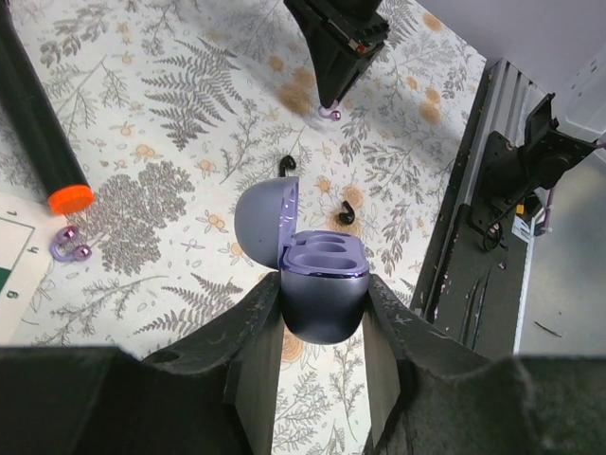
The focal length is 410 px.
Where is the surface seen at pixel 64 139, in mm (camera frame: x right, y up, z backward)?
(-198, 73, -352)

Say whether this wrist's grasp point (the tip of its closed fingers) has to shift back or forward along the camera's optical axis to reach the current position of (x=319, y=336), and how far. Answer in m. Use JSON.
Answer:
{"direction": "back", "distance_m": 0.026}

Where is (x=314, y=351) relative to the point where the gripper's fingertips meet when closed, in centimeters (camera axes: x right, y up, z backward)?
(0.5, -9.9, -24.2)

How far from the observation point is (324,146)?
1.626ft

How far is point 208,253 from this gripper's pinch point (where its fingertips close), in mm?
259

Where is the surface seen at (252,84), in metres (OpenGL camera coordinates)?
(-0.059, 0.169, -0.490)

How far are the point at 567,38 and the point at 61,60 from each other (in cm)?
76.6

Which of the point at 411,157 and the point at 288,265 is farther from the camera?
the point at 411,157

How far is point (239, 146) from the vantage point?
1.472 ft

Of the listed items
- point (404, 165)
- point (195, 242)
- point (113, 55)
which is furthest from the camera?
point (404, 165)

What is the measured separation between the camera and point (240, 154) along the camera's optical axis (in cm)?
44.5

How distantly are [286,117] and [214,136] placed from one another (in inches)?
3.74

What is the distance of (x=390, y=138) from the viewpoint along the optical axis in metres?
0.55

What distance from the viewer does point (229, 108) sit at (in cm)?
46.3

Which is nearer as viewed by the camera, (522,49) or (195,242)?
(195,242)

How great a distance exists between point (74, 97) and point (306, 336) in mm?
385

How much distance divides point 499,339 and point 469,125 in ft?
1.10

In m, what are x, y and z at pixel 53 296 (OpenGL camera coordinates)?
(-0.195, -0.054, -0.329)

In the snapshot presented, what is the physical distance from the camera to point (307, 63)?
0.54 meters

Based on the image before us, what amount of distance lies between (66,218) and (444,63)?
1.964 feet

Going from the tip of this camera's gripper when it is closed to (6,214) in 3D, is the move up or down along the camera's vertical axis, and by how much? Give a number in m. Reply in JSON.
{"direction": "up", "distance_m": 0.030}

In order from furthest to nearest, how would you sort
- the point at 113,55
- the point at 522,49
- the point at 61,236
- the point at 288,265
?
the point at 522,49 → the point at 113,55 → the point at 61,236 → the point at 288,265

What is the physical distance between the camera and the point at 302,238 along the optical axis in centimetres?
13.7

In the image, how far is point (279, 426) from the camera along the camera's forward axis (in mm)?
353

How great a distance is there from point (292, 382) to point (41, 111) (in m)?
0.32

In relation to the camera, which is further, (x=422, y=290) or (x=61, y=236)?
(x=422, y=290)

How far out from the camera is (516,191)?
1.786 feet
